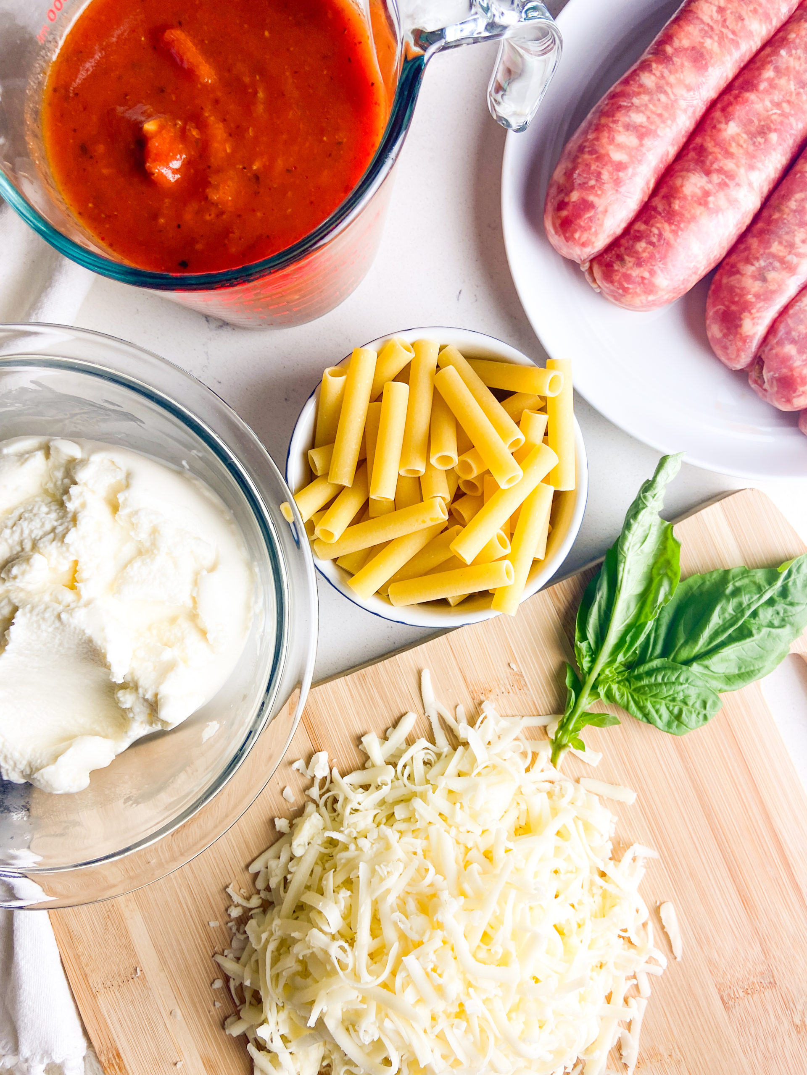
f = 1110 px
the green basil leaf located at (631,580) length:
87 millimeters
